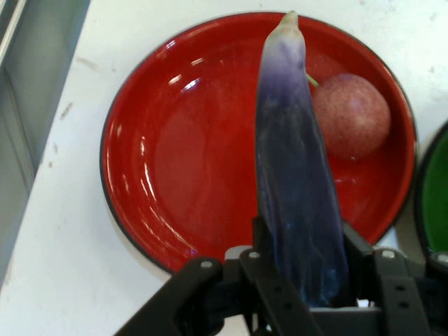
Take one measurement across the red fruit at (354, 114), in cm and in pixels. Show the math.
Physical size ≈ 6.3 cm
Edges: (341, 74), (367, 155)
Size in the image = √((367 - 341)² + (155 - 74)²) = 85 px
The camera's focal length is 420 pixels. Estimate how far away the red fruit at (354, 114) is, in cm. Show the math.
Distance from the camera = focal length · physical size / size in the image = 420 · 6.3 / 85 = 31.1 cm
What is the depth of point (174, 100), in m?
0.384
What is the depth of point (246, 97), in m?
0.381
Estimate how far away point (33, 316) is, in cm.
33.2
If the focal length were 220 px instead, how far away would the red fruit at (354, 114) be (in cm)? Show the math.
Distance from the camera = focal length · physical size / size in the image = 220 · 6.3 / 85 = 16.3 cm
